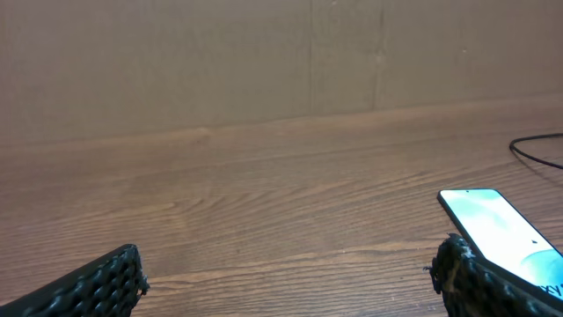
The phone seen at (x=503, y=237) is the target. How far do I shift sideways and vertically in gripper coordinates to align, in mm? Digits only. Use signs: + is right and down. [235, 134]
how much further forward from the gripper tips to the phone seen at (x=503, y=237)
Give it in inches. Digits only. 6.4
